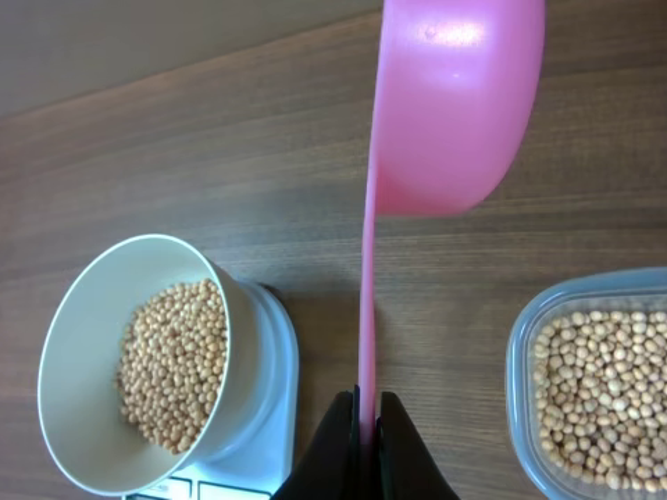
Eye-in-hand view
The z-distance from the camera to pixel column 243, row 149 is 457 mm.
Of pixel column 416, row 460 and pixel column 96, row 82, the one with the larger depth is pixel column 96, row 82.
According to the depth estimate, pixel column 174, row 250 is 332 mm from the camera.
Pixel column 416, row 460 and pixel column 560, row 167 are 307 mm apart.
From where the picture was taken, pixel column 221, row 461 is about 342 mm away.
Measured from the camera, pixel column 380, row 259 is 358 mm away.
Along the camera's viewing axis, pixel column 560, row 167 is 315 mm out.
